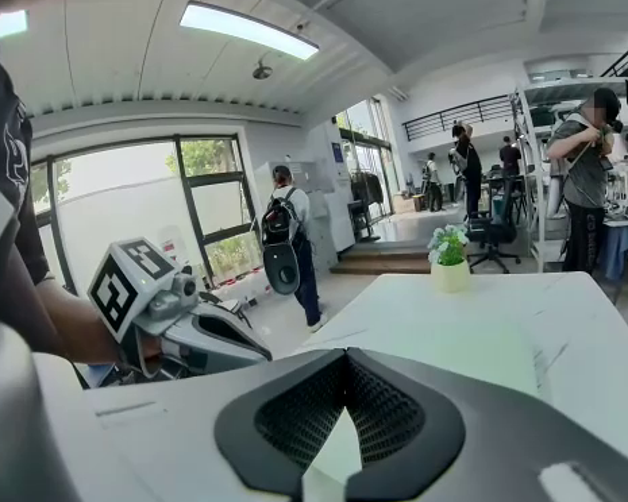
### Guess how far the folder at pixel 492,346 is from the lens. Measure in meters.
Roughly 0.268 meters.

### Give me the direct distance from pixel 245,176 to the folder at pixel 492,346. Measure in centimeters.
Roughly 351.5 centimeters.

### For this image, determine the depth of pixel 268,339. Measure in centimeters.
192.7 centimeters from the camera.

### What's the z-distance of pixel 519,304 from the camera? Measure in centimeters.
Roughly 32.5 centimeters.

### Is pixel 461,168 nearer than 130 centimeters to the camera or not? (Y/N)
N

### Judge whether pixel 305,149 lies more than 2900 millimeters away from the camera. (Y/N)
Y

